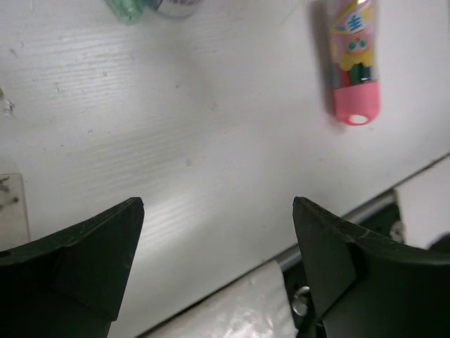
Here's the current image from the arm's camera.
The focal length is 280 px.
forward gripper travel left to the pink marker tube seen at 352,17 ... 185 mm
end effector tip to the smudged whitish block seen at 15,234 distance ... 123 mm
the pink marker tube left-right offset from the jaws ... Right 122 mm
